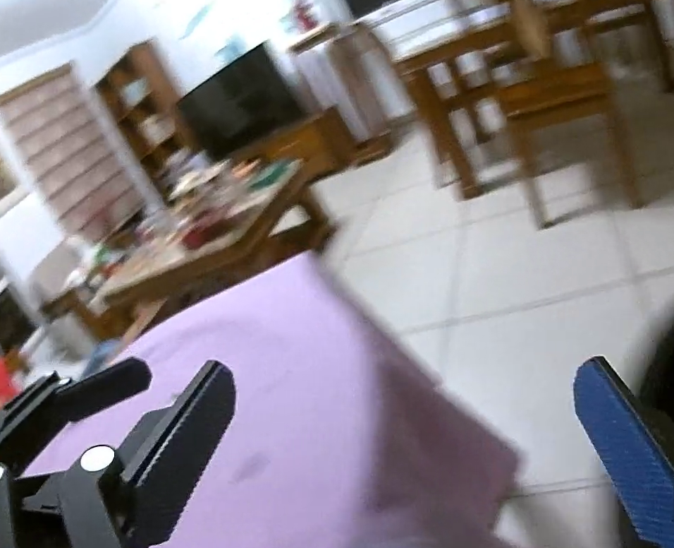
**Question:** What's the camera depth reading for the spot at column 100, row 270?
**Answer:** about 3.48 meters

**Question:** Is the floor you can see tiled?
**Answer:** Yes, it is tiled

**Question:** camera distance: the tiled floor at column 538, row 272 less than the purple cloth at column 292, row 414? Reply YES or NO.
**Answer:** NO

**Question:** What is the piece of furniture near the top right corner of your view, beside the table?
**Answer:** A wooden chair

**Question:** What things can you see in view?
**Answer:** Purple cloth, cluttered wooden table, television, shelf, window blind, dining table, chair, tiled floor, gripper

